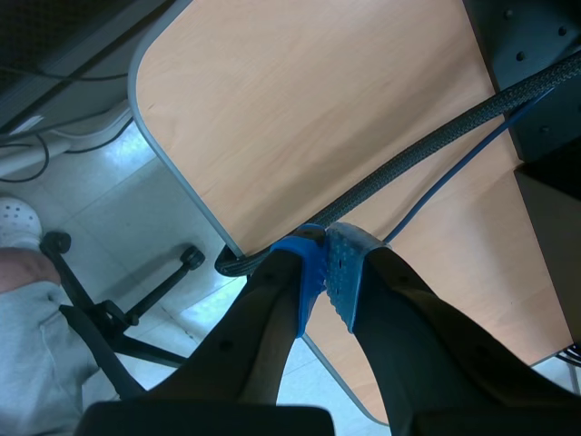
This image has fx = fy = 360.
From the viewpoint of this shot, is the wooden board at 300,109 under 20 inches away? Yep.
What's the range from the camera to point 171,246 in inches? Digits only. 44.0
Guess how far point 230,204 is from the lens. Report lengths in inches. Digits only. 11.6
Along the viewing direction, how far away is point 126,113 in inches? Digits only. 37.5
Quick one: depth of point 131,284 in inches? Digits only. 45.9
Quick one: depth of point 192,255 in inches? Digits only. 42.4
Looking at this photo, is point 224,283 farther from the camera than point 120,166? Yep.
Roughly how far is point 224,283 from the wooden board at 300,109 in the actual scene in inches? Digits only. 38.6
